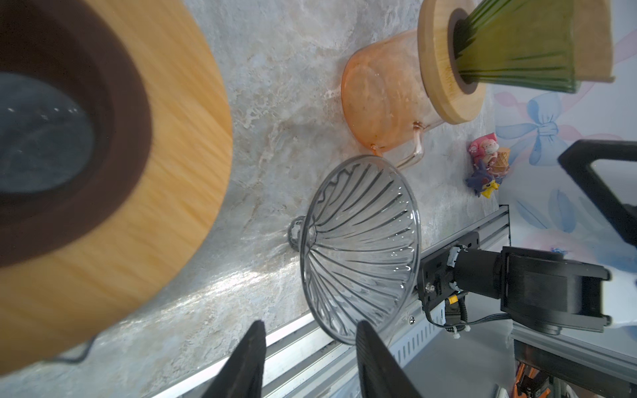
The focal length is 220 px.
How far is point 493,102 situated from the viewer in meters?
0.54

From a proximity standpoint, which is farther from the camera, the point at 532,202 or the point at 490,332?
the point at 532,202

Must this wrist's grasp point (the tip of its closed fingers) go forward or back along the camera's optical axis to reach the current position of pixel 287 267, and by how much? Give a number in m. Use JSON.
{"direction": "forward", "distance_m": 0.107}

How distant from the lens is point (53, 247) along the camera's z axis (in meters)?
0.05

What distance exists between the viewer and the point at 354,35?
0.25m

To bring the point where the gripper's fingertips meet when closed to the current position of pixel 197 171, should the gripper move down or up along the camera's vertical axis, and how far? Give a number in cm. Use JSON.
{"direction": "up", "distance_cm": 5.9}

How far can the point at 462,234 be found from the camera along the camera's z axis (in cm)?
40.4

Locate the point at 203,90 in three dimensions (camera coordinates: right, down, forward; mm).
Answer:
(-31, -30, 64)

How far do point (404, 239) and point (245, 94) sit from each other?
166mm

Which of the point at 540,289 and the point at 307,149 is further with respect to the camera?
the point at 540,289

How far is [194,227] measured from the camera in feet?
0.20

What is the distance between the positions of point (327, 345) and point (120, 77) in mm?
249

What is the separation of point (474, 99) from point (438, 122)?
0.112 feet

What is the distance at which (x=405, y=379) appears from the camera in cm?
6.2

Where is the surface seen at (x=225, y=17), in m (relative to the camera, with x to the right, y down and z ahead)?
(-0.067, -0.133, 0.170)

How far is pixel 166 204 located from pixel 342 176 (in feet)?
0.32

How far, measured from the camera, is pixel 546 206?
49.4 centimetres

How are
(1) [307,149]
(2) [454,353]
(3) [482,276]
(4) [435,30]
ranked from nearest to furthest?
(4) [435,30]
(1) [307,149]
(3) [482,276]
(2) [454,353]

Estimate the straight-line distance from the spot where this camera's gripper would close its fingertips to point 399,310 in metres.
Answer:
0.09

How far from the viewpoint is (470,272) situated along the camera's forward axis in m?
0.33

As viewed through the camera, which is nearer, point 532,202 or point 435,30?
point 435,30

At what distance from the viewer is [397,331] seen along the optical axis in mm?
289

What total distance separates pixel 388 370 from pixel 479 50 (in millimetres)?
198

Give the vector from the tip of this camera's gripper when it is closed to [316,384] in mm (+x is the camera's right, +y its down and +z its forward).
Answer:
(4, 115, 124)

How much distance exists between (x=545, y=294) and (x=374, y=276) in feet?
0.77

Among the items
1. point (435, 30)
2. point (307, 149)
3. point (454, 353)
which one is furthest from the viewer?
point (454, 353)

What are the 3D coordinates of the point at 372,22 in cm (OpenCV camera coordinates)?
(7.0, -20.1, 26.4)
